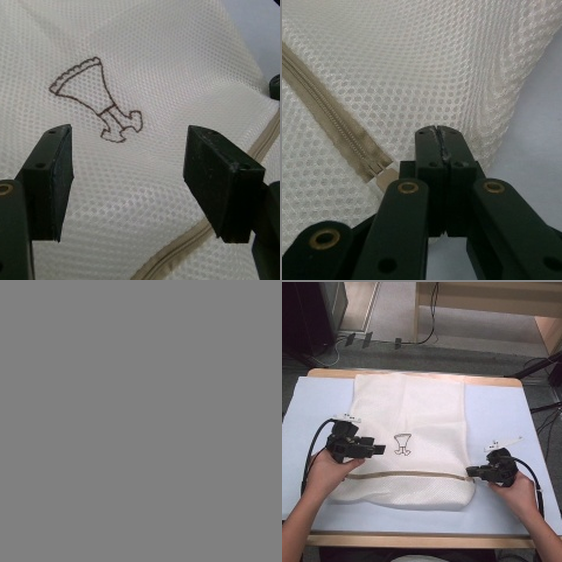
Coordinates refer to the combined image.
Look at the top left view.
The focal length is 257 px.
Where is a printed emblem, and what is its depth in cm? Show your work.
Position in the image: (96, 98)
Edge pixels: (70, 68), (124, 140)
Span in pixels = √((124 - 70)² + (140 - 68)²) = 90 px
Real span ≈ 7.4 cm
Distance = focal length · real span / span in pixels = 257 · 7.4 / 90 = 21.1 cm
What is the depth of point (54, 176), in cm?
8.0
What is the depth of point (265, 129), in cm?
24.8
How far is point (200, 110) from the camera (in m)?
0.241
